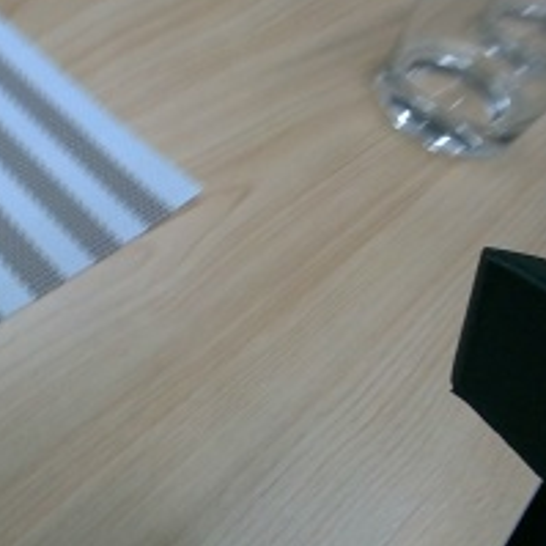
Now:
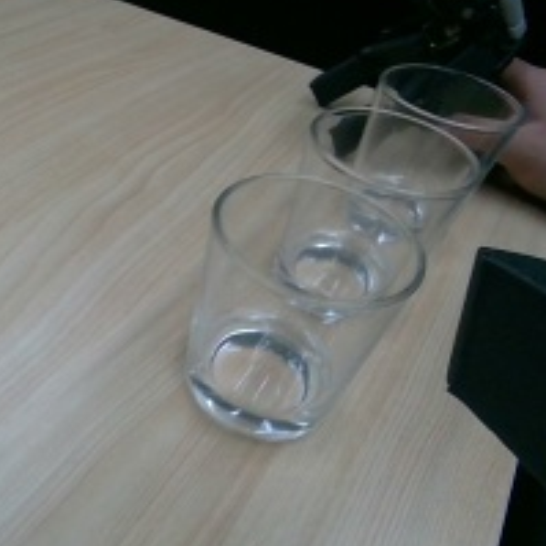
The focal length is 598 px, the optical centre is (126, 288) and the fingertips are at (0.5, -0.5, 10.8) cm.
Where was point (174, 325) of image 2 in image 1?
[367, 47]
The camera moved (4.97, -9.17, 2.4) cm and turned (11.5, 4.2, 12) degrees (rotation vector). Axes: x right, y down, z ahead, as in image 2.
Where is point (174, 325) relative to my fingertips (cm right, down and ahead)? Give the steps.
Same point in image 1: (367, 47)
Lens distortion: small
Corrected for the turn = (367, 47) rotated by (-11.5, -4.2, -12) degrees = (266, 145)
Parallax in y = 145 − 325 = -180 px
Pixels from centre = 145 − 288 = -143 px
Depth = (focal length × move down − pixels from centre × move ahead) / parallax = (598 × (-9.17) − (-143) × 2.4) / (-180) = (-5483.66 − (-343.2)) / (-180) = -5140.46 / (-180) = 28.6 cm
Right of the camera = (x − centre x) × depth / focal length = (174 − 126) × 28.6 / 598 = 2.3 cm
Down from the camera = (y − centre y) × depth / focal length = (325 − 288) × 28.6 / 598 = 1.8 cm
From the fingertips = (right, down, depth) − fingertips = (2.3, 1.8, 28.6) − (0.5, -0.5, 10.8) = (1.8, 2.3, 17.8) cm
Between the fingers? no
